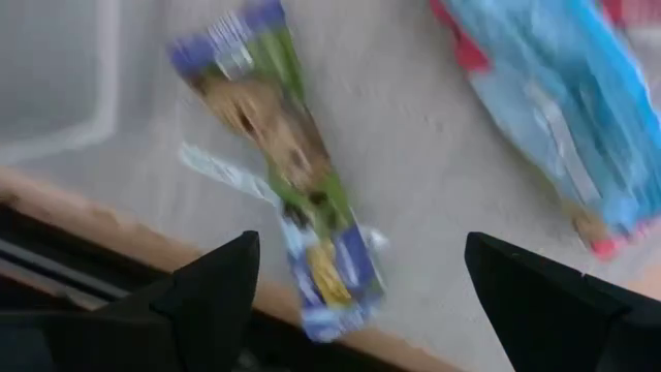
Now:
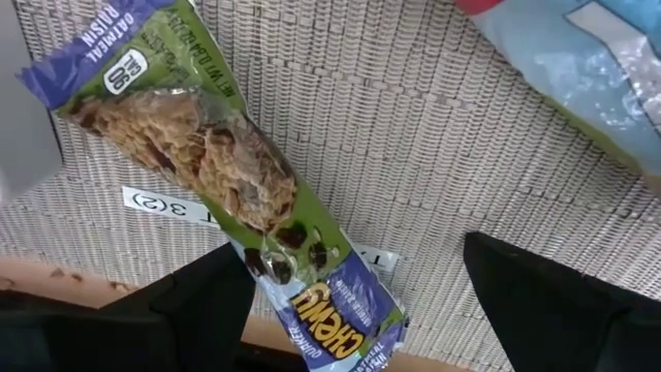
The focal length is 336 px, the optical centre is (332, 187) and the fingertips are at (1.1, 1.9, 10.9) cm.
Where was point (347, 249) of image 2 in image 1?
[352, 222]
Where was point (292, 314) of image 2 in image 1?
[303, 257]
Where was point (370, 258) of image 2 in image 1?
[365, 236]
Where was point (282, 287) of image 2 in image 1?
[301, 235]
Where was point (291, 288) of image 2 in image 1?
[308, 237]
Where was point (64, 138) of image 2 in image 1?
[157, 101]
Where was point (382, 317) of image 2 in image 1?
[366, 285]
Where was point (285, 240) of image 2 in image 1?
[313, 200]
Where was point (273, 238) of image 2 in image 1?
[306, 196]
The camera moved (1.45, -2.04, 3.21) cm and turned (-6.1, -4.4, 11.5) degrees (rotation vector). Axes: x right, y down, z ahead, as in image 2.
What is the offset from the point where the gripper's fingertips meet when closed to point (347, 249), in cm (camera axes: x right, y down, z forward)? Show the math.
Same point in image 1: (352, 222)
Lens distortion: small
Without the rotation = (352, 222) rotated by (6.1, 4.4, -11.5) degrees = (381, 179)
Parallax in y = 179 − 249 = -70 px
Pixels from centre = 179 − 187 = -8 px
Depth = (focal length × move down − pixels from centre × move ahead) / parallax = (336 × (-2.04) − (-8) × 3.21) / (-70) = (-685.44 − (-25.68)) / (-70) = -659.76 / (-70) = 9.4 cm
Right of the camera = (x − centre x) × depth / focal length = (347 − 332) × 9.4 / 336 = 0.4 cm
Down from the camera = (y − centre y) × depth / focal length = (249 − 187) × 9.4 / 336 = 1.7 cm
From the fingertips = (right, down, depth) − fingertips = (0.4, 1.7, 9.4) − (1.1, 1.9, 10.9) = (-0.7, -0.2, -1.5) cm
Between the fingers? yes
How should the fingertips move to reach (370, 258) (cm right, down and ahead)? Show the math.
Same point in image 1: (365, 236)
Lens distortion: small
Without the rotation = (365, 236) rotated by (6.1, 4.4, -11.5) degrees = (396, 190)
Parallax in y = 190 − 258 = -68 px
Pixels from centre = 190 − 187 = 3 px
Depth = (focal length × move down − pixels from centre × move ahead) / parallax = (336 × (-2.04) − 3 × 3.21) / (-68) = (-685.44 − 9.63) / (-68) = -695.07 / (-68) = 10.2 cm
Right of the camera = (x − centre x) × depth / focal length = (370 − 332) × 10.2 / 336 = 1.2 cm
Down from the camera = (y − centre y) × depth / focal length = (258 − 187) × 10.2 / 336 = 2.2 cm
From the fingertips = (right, down, depth) − fingertips = (1.2, 2.2, 10.2) − (1.1, 1.9, 10.9) = (0.1, 0.3, -0.7) cm
Between the fingers? yes
